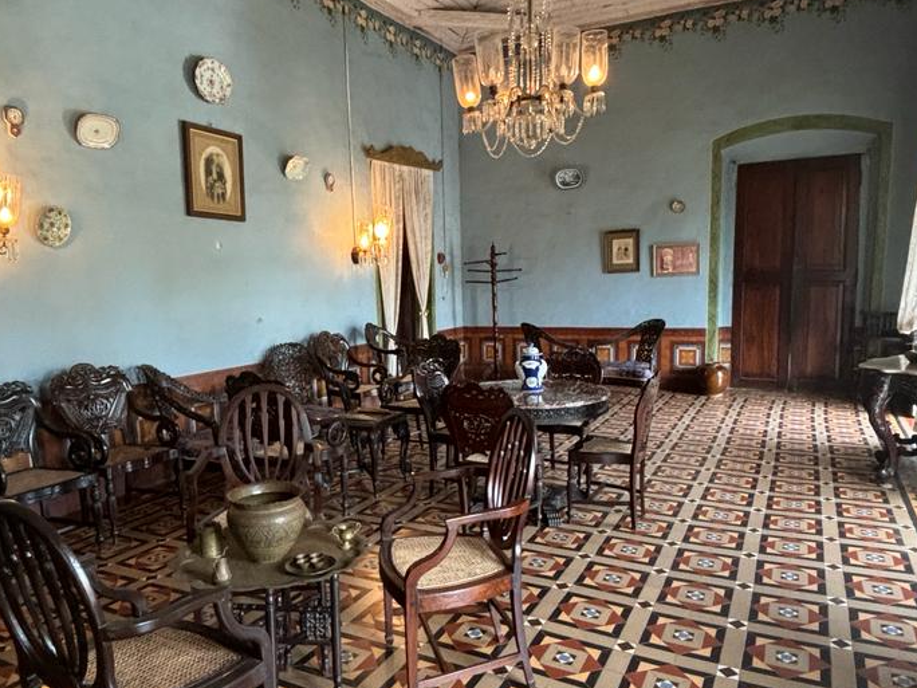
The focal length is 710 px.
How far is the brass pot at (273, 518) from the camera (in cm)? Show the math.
Endpoints: (225, 515), (310, 515)
Physical size: about 26.1 cm
Apparent size = 310 - 225 = 85 px
Depth = focal length * physical size / apparent size = 710 * 26.1 / 85 = 218.0 cm
